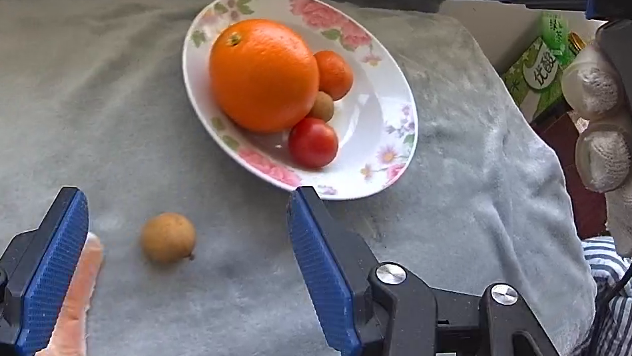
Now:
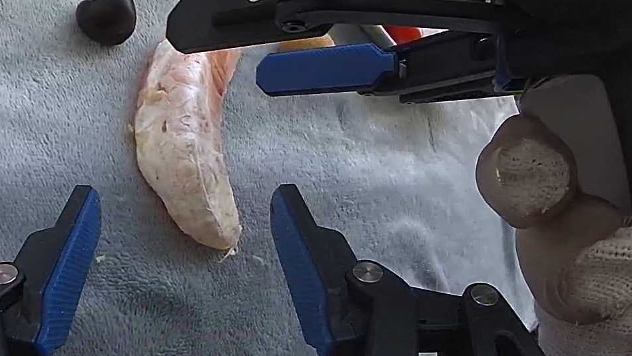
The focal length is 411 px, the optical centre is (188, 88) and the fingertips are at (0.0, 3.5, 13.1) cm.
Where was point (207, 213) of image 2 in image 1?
out of view
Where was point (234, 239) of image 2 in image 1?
out of view
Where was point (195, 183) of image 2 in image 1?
out of view
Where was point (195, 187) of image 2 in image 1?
out of view
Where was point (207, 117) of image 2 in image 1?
[52, 355]
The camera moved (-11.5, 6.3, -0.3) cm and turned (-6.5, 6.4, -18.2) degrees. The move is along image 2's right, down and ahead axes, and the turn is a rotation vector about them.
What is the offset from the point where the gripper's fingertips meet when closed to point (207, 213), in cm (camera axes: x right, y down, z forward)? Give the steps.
Same point in image 1: out of view, so can't triangulate
Estimated depth ≈ 13.2 cm
Right of the camera ≈ 0.6 cm
Down from the camera ≈ 4.2 cm
Offset = (right, down, depth) - fingertips = (0.6, 4.2, 13.2) - (0.0, 3.5, 13.1) = (0.6, 0.7, 0.1) cm
Between the fingers? yes
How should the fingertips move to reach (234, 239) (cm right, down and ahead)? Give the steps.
Same point in image 1: out of view, so can't triangulate
Estimated depth ≈ 14.0 cm
Right of the camera ≈ 1.7 cm
Down from the camera ≈ 5.4 cm
Offset = (right, down, depth) - fingertips = (1.7, 5.4, 14.0) - (0.0, 3.5, 13.1) = (1.7, 1.9, 0.9) cm
Between the fingers? no
